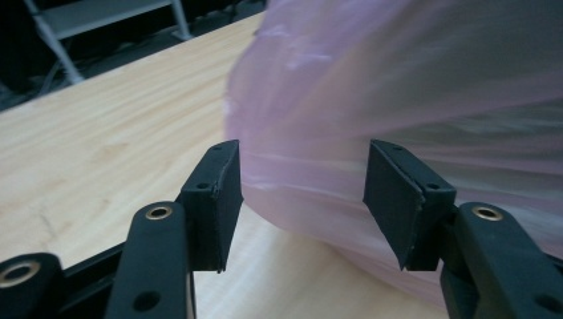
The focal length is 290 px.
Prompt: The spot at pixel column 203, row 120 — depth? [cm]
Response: approx. 33.5 centimeters

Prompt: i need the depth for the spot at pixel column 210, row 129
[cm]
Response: approx. 32.1 centimeters

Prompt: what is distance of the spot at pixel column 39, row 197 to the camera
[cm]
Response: approx. 26.4 centimeters

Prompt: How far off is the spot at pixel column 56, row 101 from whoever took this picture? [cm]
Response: approx. 38.0 centimeters

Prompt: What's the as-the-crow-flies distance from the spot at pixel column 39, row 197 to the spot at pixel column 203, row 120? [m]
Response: approx. 0.171 meters

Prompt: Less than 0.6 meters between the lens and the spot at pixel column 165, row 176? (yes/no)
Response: yes

